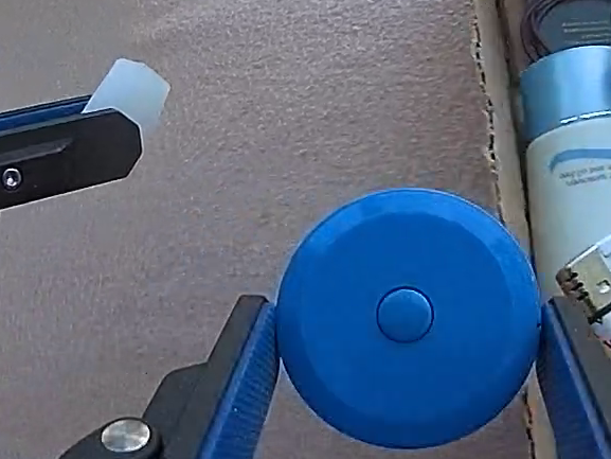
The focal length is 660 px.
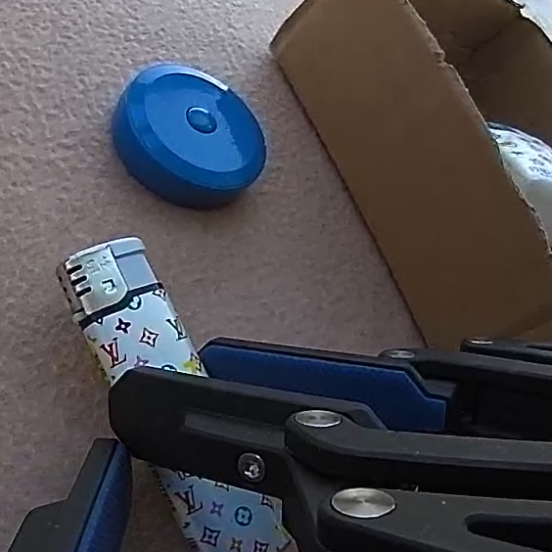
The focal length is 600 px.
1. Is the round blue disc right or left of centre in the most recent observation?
Left
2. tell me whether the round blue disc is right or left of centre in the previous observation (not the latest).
Right
